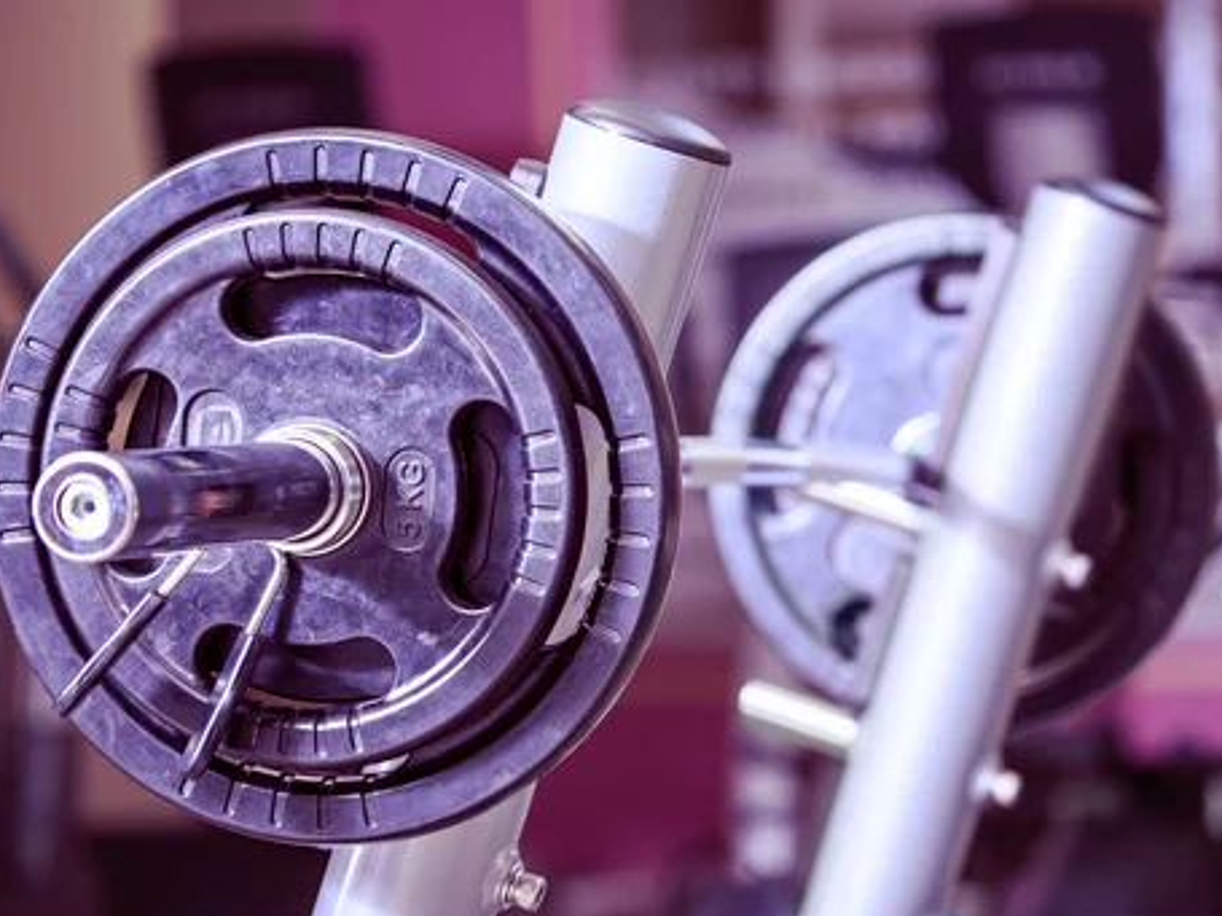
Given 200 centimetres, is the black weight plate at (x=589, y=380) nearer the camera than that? yep
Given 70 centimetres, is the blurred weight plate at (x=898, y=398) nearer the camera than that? nope
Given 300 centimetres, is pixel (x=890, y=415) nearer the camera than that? yep
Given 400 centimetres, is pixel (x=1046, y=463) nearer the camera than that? yep
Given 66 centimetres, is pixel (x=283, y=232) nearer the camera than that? nope
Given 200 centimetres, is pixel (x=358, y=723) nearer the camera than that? yep
